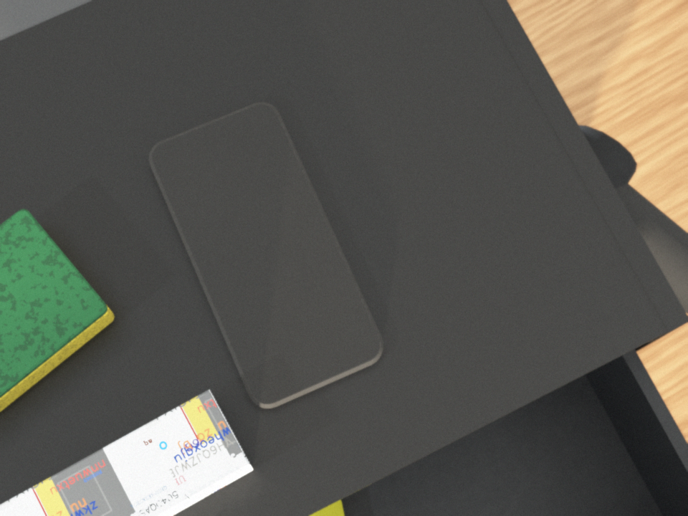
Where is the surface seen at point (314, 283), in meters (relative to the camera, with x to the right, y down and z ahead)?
(-0.016, 0.014, 0.642)

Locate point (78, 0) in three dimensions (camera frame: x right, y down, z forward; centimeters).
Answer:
(-44.8, -43.4, 203.9)

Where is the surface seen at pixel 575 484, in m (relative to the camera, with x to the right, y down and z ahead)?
(0.145, 0.142, 0.756)

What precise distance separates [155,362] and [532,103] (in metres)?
0.253

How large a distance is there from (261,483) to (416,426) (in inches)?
3.37

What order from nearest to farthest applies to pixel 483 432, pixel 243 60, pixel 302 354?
pixel 302 354
pixel 243 60
pixel 483 432

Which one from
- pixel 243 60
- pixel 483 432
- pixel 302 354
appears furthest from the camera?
pixel 483 432

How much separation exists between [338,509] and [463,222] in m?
0.197

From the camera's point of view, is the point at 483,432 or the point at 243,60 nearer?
the point at 243,60

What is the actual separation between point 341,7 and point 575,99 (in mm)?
747

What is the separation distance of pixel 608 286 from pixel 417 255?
10.5cm

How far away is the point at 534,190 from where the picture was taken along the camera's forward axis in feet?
2.189

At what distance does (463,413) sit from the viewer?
63.7 cm

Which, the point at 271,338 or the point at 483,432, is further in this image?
the point at 483,432

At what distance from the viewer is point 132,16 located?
0.683m

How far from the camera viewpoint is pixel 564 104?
2.228ft

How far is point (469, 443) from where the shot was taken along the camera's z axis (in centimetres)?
75.9

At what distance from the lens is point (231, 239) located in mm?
646

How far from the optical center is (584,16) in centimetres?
141.0

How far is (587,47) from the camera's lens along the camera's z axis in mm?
1401

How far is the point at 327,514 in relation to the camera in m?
0.732

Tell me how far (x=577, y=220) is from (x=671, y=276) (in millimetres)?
233

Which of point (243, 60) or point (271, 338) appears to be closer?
point (271, 338)
